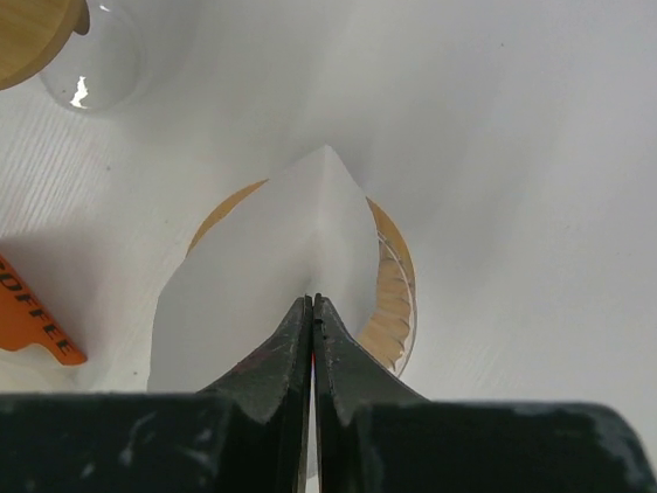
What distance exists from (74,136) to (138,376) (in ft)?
0.66

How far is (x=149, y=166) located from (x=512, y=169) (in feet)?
0.96

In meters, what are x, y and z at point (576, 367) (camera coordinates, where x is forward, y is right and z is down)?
(0.399, 0.217, 0.106)

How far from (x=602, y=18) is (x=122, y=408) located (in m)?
0.45

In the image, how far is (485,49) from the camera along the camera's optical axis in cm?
36.4

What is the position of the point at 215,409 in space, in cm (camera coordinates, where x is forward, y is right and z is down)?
(3.3, -0.8, 1.2)

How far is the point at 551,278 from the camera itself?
389 mm

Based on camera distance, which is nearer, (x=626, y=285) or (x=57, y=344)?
(x=57, y=344)

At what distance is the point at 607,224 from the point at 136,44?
41.0cm

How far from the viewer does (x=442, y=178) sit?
0.37 metres

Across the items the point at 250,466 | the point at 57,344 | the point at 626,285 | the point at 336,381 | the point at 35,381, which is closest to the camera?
the point at 250,466

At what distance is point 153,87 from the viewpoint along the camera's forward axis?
1.156 feet

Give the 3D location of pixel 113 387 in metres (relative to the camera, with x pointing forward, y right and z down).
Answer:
(0.377, -0.178, 0.117)

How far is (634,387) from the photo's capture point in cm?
40.5

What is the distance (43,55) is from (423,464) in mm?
254

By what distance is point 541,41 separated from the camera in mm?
366

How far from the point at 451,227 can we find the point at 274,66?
192mm

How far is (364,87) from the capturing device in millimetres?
361

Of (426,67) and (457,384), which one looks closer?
(426,67)

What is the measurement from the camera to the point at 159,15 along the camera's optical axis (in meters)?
0.35

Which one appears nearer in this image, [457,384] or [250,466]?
[250,466]

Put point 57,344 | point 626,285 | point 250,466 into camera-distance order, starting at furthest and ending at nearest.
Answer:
point 626,285 > point 57,344 > point 250,466

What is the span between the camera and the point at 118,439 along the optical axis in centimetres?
3.1
